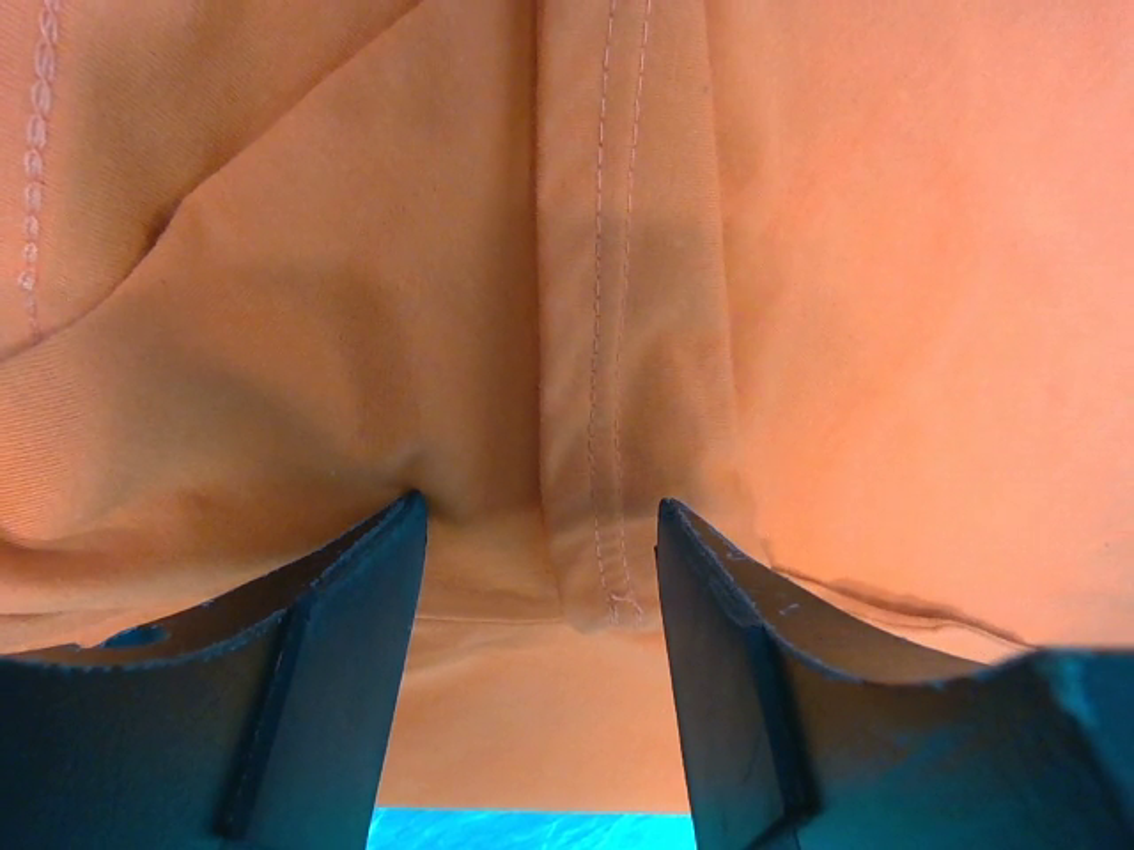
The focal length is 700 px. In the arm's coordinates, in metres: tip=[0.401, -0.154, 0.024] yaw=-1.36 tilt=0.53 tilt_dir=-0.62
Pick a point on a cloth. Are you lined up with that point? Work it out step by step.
Cloth: at (553, 266)
Going straight down, the gripper lands at: (520, 485)
Error right in the picture ≈ 0.006 m
Error up in the picture ≈ 0.052 m
Picture right, in the arm's axes = (cos(yaw), sin(yaw)) = (cos(-1.36), sin(-1.36)) = (0.209, -0.978)
Picture up, in the arm's axes = (-sin(yaw), cos(yaw)) = (0.978, 0.209)
Move = error right × picture right + error up × picture up = 0.006 × (0.209, -0.978) + 0.052 × (0.978, 0.209) = (0.052, 0.005) m
Target = tip + move = (0.401, -0.154) + (0.052, 0.005) = (0.453, -0.149) m
Length of the move = √(0.052² + 0.005²) = 0.052 m
Lined up (within 0.02 m)? 0.052 ≥ 0.02, so no
